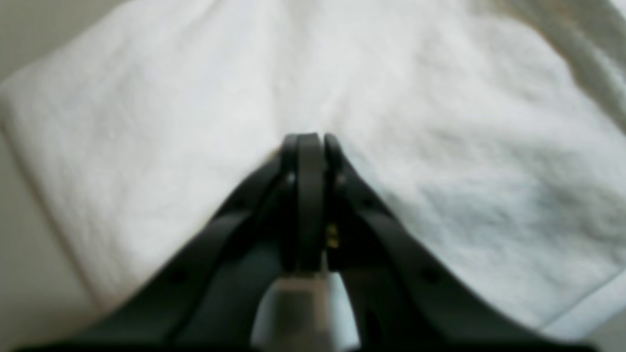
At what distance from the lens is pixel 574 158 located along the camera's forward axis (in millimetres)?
124

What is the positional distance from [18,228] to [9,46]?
8.8 cm

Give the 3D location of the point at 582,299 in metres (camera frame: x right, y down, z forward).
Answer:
(0.106, 0.048, 0.128)

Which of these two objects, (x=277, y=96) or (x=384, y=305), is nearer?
(x=384, y=305)

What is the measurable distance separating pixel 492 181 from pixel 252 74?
0.108 metres

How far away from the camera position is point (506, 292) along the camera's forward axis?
0.425 ft

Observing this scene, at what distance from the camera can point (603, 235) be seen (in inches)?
4.93

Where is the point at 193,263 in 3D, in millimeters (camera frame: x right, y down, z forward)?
(-25, 18, 68)

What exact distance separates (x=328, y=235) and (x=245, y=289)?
0.102ft

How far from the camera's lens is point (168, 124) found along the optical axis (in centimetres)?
14.2

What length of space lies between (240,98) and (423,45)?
0.082 m

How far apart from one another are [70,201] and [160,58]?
0.249 ft

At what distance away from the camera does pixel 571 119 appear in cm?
13.0

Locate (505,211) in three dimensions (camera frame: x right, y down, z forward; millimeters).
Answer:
(75, 14, 127)

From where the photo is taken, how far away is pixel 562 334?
0.427 ft

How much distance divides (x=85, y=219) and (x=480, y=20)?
0.629ft

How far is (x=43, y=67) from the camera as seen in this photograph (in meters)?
0.150

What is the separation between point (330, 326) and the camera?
0.136 m

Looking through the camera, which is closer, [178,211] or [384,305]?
[384,305]

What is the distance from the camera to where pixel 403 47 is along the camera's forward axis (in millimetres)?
139
